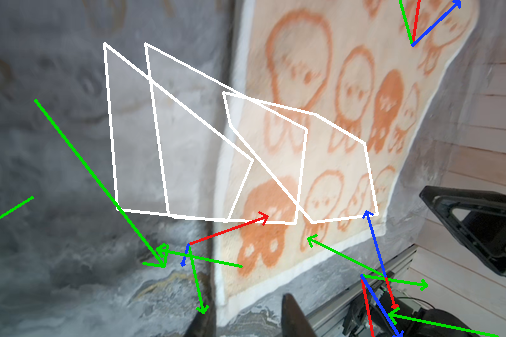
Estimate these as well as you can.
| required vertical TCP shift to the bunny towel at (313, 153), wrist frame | 40 millimeters up |
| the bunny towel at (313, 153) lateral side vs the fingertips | right |
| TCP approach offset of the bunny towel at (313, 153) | 74 millimeters |
